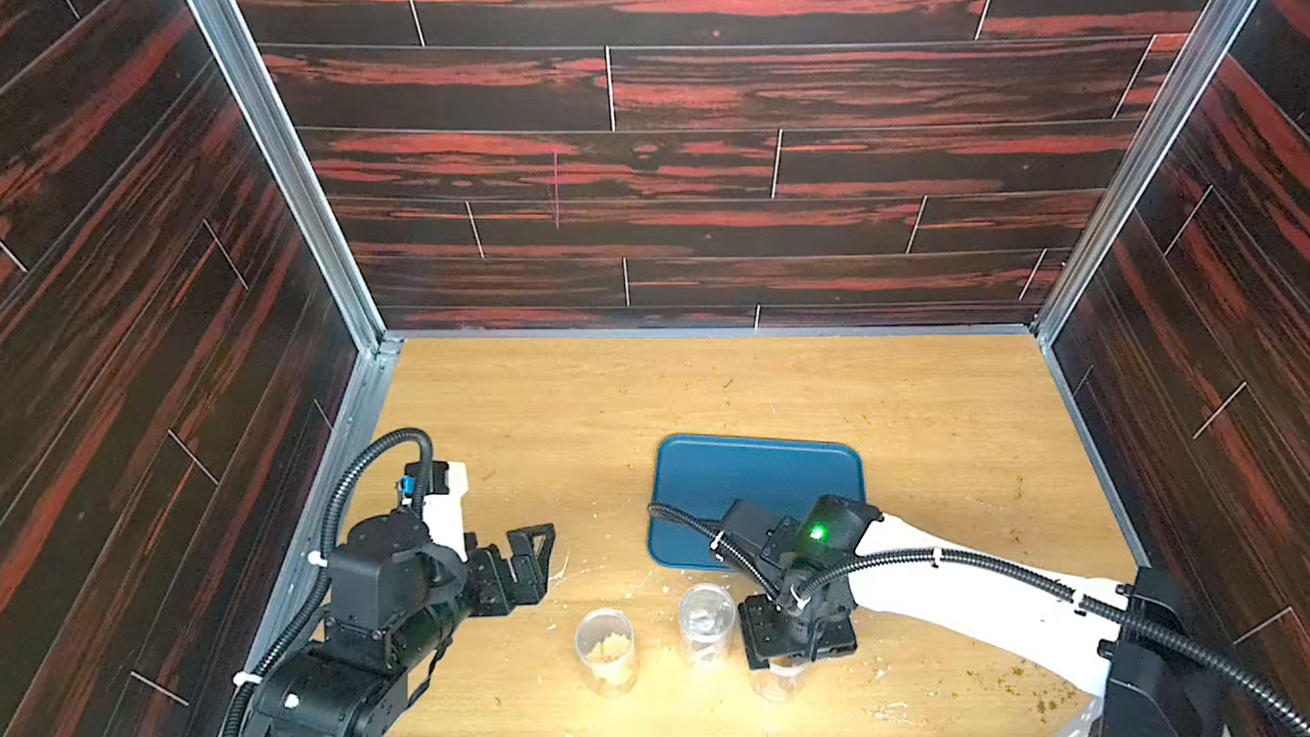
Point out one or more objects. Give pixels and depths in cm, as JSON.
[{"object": "clear jar with yellow snacks", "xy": [605, 636], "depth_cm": 81.9}]
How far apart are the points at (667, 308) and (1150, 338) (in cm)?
71.7
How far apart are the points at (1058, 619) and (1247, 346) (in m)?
0.581
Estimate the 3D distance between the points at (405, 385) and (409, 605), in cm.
72.5
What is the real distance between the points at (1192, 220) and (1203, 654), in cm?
72.7
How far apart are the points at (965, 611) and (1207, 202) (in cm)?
72.6
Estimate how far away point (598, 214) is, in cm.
105.2
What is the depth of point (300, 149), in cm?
98.8
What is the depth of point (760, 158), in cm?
97.6
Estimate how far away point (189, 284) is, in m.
0.804
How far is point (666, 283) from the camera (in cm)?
115.9
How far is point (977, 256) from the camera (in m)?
1.134
